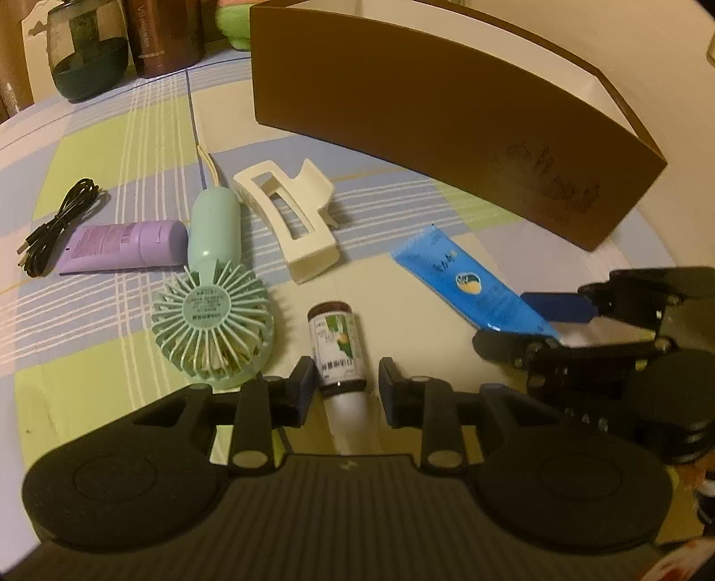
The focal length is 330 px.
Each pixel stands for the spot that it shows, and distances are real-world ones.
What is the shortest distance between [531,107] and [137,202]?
0.974 ft

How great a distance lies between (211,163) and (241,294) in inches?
5.71

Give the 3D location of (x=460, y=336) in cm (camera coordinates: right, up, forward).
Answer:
(6.7, -3.1, 19.1)

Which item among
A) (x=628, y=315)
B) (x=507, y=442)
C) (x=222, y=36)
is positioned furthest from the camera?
(x=222, y=36)

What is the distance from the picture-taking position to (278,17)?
0.185m

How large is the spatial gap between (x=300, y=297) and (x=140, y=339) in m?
0.101

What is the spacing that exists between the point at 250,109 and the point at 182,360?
26.7 centimetres

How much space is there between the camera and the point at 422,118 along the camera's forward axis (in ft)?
0.722

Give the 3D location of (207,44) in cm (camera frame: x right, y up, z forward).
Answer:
(-22.5, 38.4, 39.6)

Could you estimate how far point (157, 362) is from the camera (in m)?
0.161

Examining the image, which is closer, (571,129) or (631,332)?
(571,129)

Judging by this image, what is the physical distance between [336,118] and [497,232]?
15.8cm

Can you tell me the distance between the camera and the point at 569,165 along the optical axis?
0.637 feet

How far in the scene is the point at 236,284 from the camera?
0.159 metres

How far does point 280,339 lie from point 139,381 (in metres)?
0.086

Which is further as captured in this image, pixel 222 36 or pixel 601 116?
pixel 222 36

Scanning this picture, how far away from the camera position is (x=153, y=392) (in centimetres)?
15.2

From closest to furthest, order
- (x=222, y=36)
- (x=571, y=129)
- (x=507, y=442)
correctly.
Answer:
(x=507, y=442) < (x=571, y=129) < (x=222, y=36)

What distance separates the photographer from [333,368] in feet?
0.477

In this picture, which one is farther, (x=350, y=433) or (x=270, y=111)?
(x=270, y=111)

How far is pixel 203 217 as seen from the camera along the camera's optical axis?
7.36 inches

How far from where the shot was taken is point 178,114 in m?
0.290

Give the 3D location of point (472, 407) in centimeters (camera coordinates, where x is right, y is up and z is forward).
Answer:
(3.7, -3.6, 8.9)
